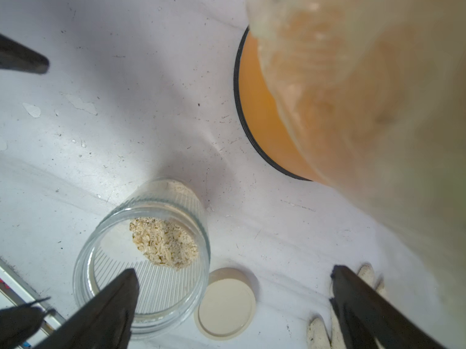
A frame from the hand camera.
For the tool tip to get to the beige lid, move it 1.4 cm to the left, 19.6 cm down and 9.4 cm forward.
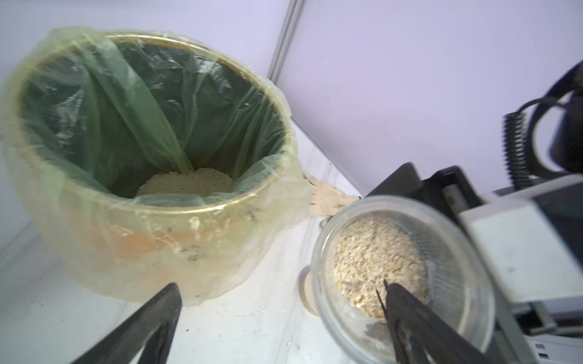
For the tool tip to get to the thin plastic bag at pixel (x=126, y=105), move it 19.1 cm to the left, 5.2 cm up and 19.2 cm forward.
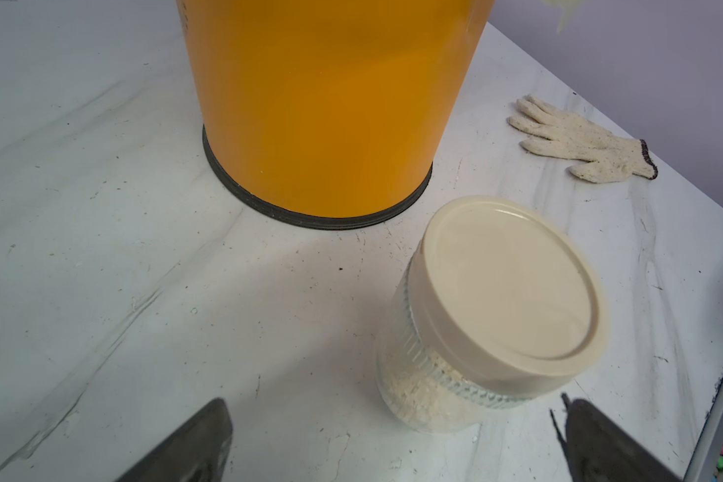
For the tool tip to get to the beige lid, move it 3.9 cm to the right, 1.0 cm up and 4.3 cm forward.
